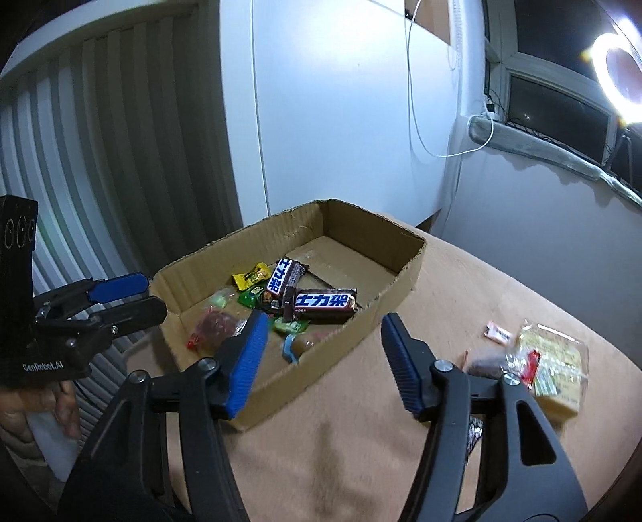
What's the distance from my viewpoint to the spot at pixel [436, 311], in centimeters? 25.1 cm
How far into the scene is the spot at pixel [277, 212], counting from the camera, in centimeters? 31.5 cm
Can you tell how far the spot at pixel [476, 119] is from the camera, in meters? 0.523 m
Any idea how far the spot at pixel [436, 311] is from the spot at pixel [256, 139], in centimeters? 27.4 cm
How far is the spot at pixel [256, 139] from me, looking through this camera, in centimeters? 24.2 cm
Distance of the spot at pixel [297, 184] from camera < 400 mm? yes
